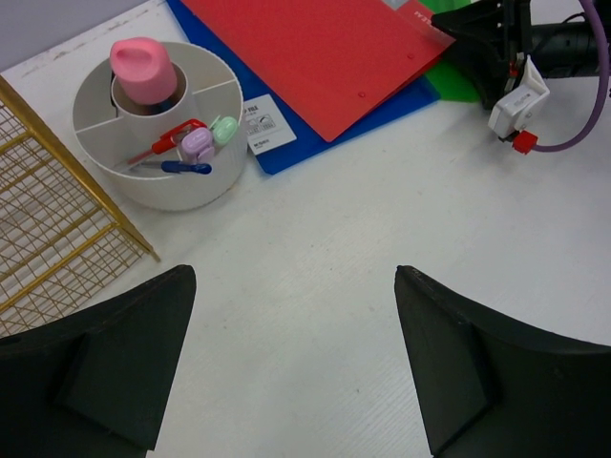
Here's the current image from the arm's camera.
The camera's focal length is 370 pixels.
Measured in 3D, the distance from pixel (485, 138) to pixel (380, 151) is 0.134 m.
From the viewpoint of this photo, pixel (108, 366) is 0.087 m away.
As far as I can tell, pixel (343, 216) is 0.405 m from the camera.
Of the pair pixel (497, 281) and pixel (155, 89), the one farther out is pixel (497, 281).
